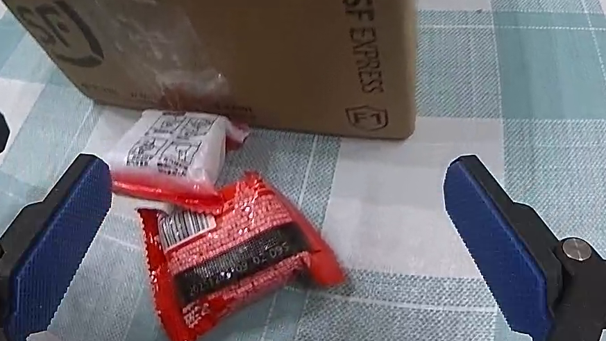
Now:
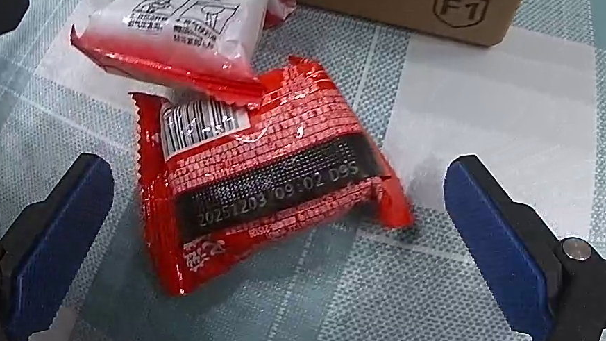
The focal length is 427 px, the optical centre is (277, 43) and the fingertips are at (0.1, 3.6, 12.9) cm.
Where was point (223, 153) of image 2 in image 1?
[200, 245]
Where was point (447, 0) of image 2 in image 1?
[356, 114]
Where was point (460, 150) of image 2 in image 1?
[383, 224]
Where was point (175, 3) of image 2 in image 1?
[157, 144]
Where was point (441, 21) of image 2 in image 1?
[359, 128]
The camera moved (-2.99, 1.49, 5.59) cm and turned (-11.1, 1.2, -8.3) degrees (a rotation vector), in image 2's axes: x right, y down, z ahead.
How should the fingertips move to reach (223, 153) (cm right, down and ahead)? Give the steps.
Same point in image 1: (200, 245)
Lens distortion: too large to triangulate
Depth: about 11.8 cm
Right of the camera = (x - centre x) * depth / focal length = (223 - 277) * 11.8 / 427 = -1.5 cm
Down from the camera = (y - centre y) * depth / focal length = (153 - 43) * 11.8 / 427 = 3.0 cm
From the fingertips = (right, down, depth) - fingertips = (-1.5, 3.0, 11.8) - (0.1, 3.6, 12.9) = (-1.6, -0.6, -1.1) cm
Would the fingertips close on that exact spot? yes
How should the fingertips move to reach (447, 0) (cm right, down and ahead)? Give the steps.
Same point in image 1: (356, 114)
Lens distortion: too large to triangulate
Depth: about 14.3 cm
Right of the camera: about 6.1 cm
Down from the camera: about -1.5 cm
From the fingertips = (right, down, depth) - fingertips = (6.1, -1.5, 14.3) - (0.1, 3.6, 12.9) = (6.0, -5.1, 1.4) cm
Would the fingertips close on that exact spot? no
